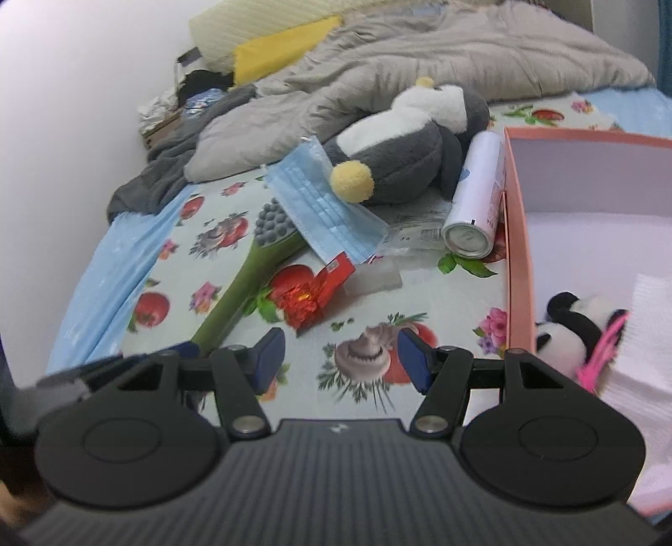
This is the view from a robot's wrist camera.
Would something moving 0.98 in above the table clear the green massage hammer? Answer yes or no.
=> no
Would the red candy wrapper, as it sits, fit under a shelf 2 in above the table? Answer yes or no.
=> yes
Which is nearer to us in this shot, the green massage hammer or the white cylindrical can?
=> white cylindrical can
